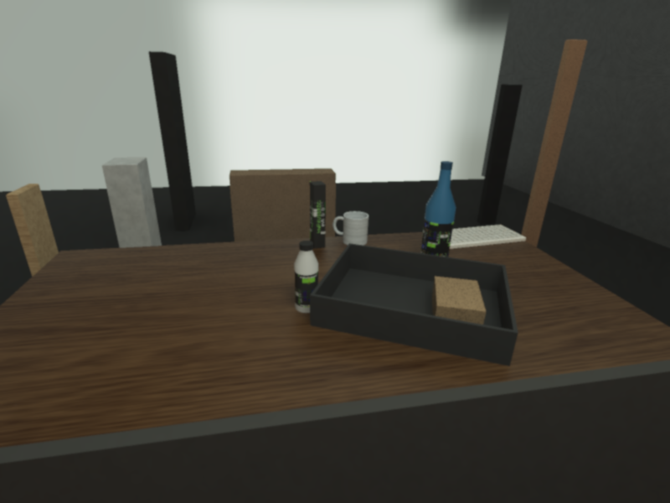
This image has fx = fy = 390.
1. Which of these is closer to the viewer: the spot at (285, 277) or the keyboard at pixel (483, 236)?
Looks like the spot at (285, 277).
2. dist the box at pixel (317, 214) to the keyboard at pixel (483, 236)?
Close to 0.562 meters.
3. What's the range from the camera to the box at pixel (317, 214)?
1.182 meters.
